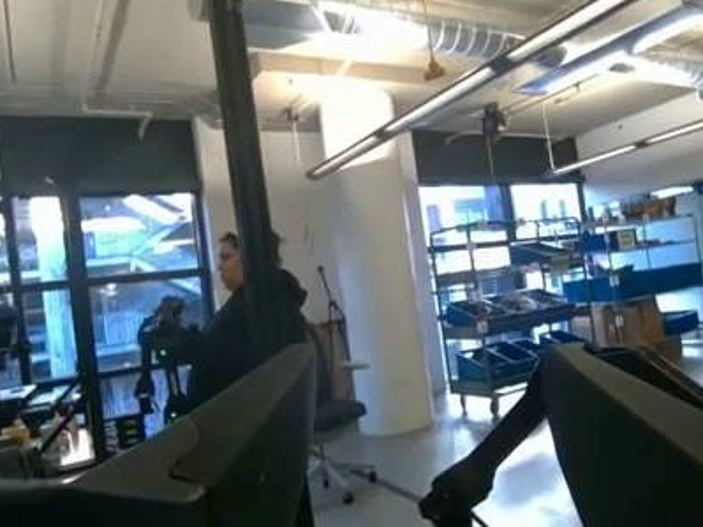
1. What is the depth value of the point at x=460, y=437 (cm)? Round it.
~413cm
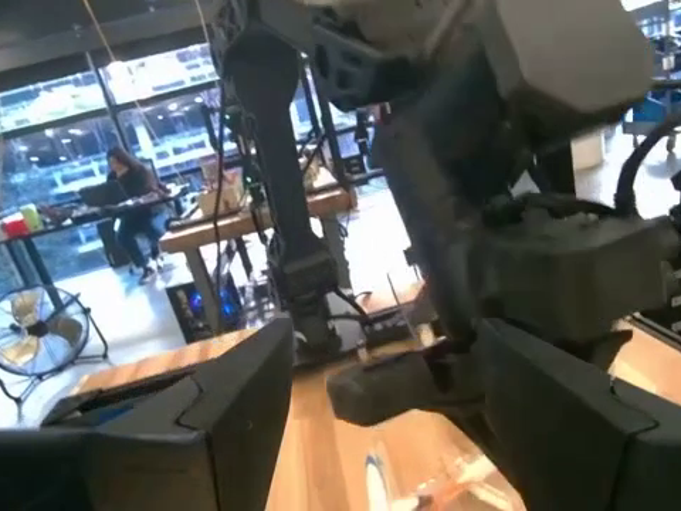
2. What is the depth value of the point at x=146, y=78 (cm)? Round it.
~382cm
